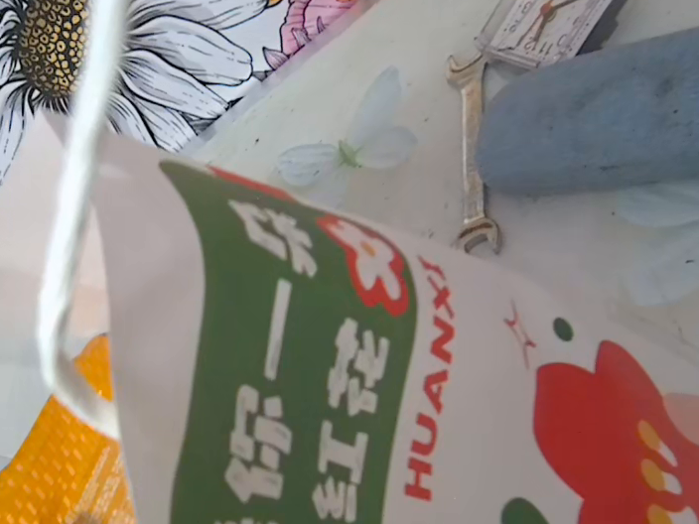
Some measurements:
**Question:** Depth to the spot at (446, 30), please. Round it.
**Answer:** Around 50 cm.

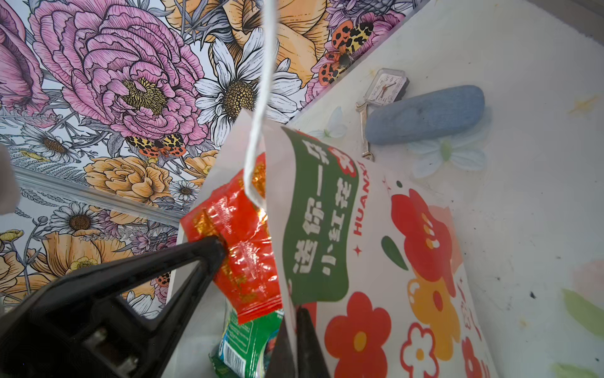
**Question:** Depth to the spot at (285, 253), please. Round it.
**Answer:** Around 9 cm.

